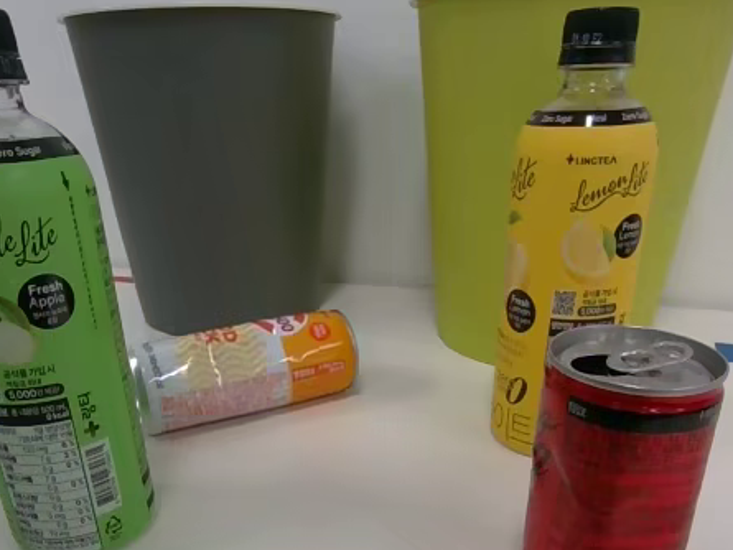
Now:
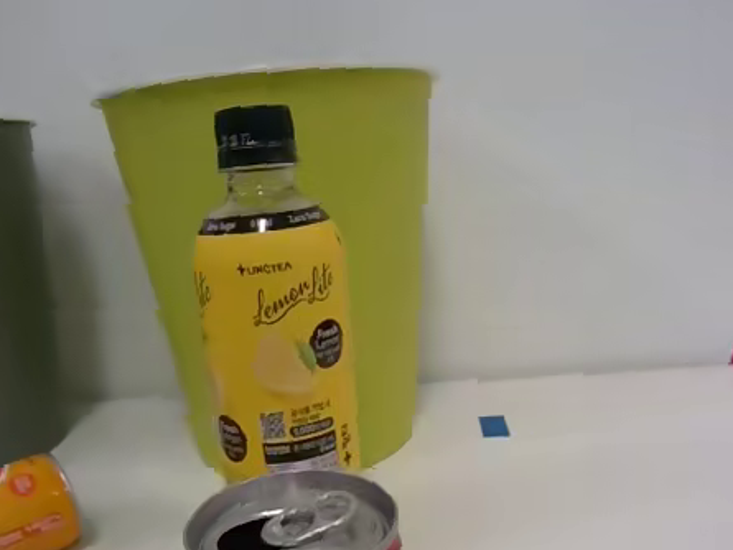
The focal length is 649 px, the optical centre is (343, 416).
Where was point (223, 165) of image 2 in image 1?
[563, 62]
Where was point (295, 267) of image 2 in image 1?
[619, 162]
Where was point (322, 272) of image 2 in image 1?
[640, 169]
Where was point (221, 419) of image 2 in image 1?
[513, 292]
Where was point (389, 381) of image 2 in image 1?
[639, 291]
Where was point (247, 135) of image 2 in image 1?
[599, 35]
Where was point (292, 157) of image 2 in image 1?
[630, 58]
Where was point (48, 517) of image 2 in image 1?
[335, 362]
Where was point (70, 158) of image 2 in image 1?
[355, 52]
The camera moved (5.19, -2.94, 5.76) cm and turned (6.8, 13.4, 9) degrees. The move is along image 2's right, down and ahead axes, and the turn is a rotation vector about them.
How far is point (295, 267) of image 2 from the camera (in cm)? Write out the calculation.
In image 1: (619, 162)
Lens distortion: small
Corrected for the turn = (619, 162) rotated by (-6.8, -13.4, -9) degrees = (414, 235)
Parallax in x = 414 − 295 = 119 px
Pixels from centre = 414 − 343 = 71 px
Depth = (focal length × move right − pixels from centre × move ahead) ÷ parallax = (649 × 5.19 − 71 × 5.76) ÷ 119 = (3368.31 − 408.96) ÷ 119 = 2959.35 ÷ 119 = 24.9 cm
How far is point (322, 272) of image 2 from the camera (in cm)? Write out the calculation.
In image 1: (640, 169)
Lens distortion: small
Corrected for the turn = (640, 169) rotated by (-6.8, -13.4, -9) degrees = (433, 240)
Parallax in x = 433 − 322 = 111 px
Pixels from centre = 433 − 343 = 90 px
Depth = (focal length × move right − pixels from centre × move ahead) ÷ parallax = (649 × 5.19 − 90 × 5.76) ÷ 111 = (3368.31 − 518.4) ÷ 111 = 2849.91 ÷ 111 = 25.7 cm
